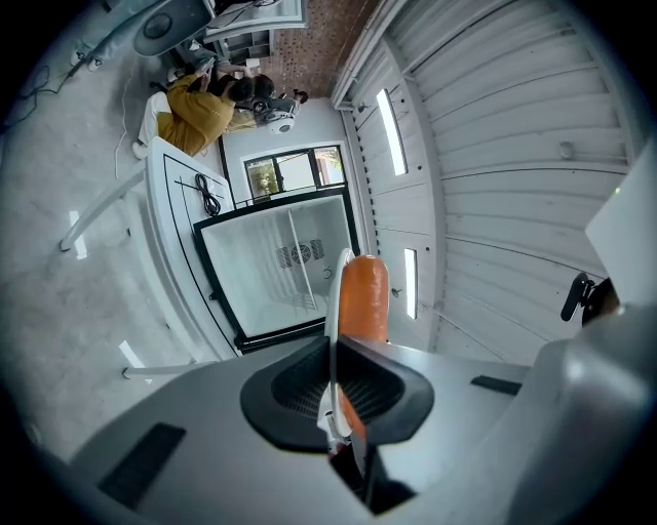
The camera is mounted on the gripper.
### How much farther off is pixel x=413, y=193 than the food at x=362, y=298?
188.4 cm

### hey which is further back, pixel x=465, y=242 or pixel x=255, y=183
pixel x=255, y=183

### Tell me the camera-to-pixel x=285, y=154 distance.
286.2 cm

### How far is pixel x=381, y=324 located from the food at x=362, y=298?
2.7 cm

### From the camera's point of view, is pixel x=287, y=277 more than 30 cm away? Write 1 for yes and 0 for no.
1

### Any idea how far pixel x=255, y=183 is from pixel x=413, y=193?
297.6 cm

